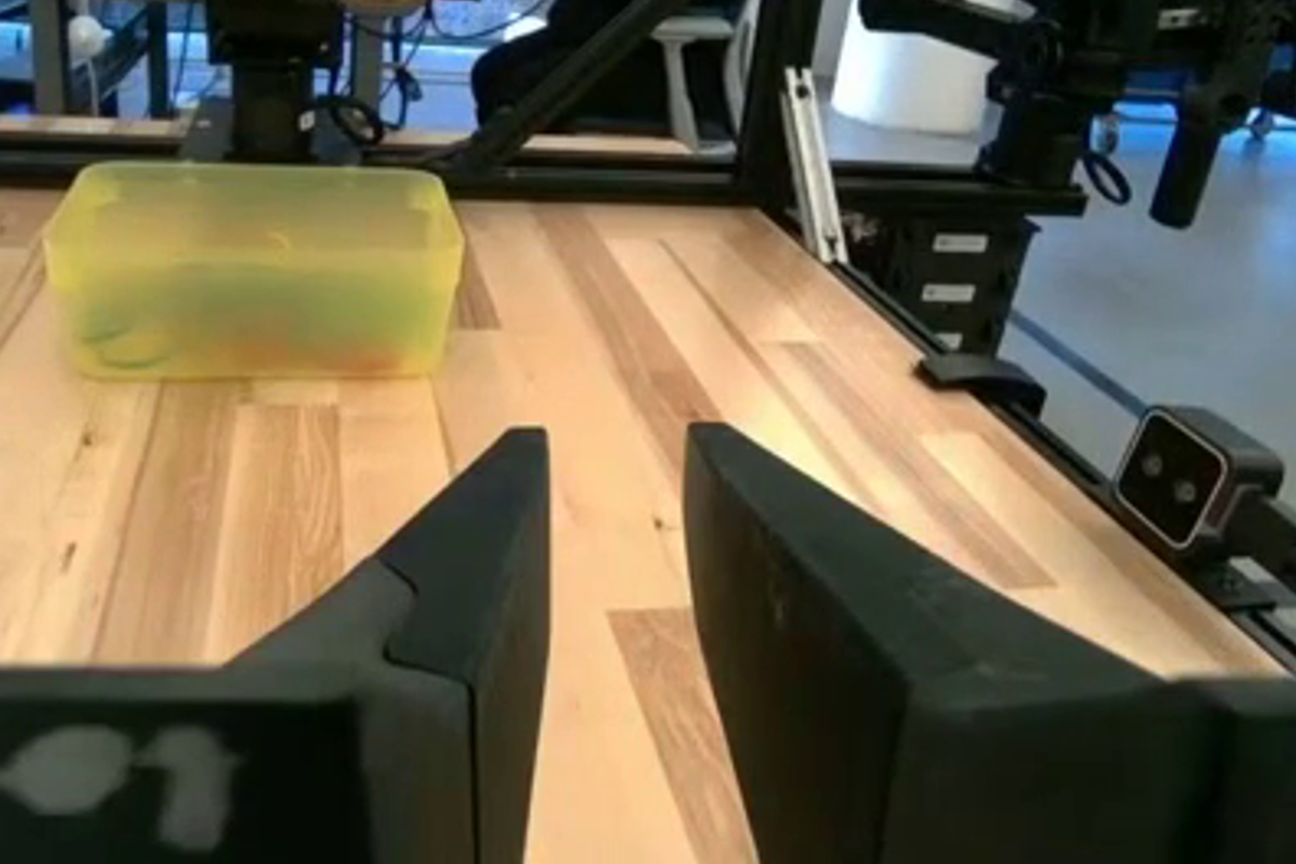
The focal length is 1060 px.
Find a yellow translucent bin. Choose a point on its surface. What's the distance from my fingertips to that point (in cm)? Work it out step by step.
Where the fingertips would meet: at (629, 474), depth ≈ 11.0 cm
Yellow translucent bin: at (237, 266), depth ≈ 46.7 cm
Forward = object depth − fingertip depth = 46.7 − 11.0 = 35.7 cm
Right of the fingertips ≈ -13.9 cm
Down from the fingertips ≈ -2.9 cm
Distance = √(forward² + right² + down²) = √(35.7² + (-13.9)² + (-2.9)²) = 38.4 cm
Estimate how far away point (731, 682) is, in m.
0.089
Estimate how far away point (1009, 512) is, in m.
0.450
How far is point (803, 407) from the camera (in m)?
0.519
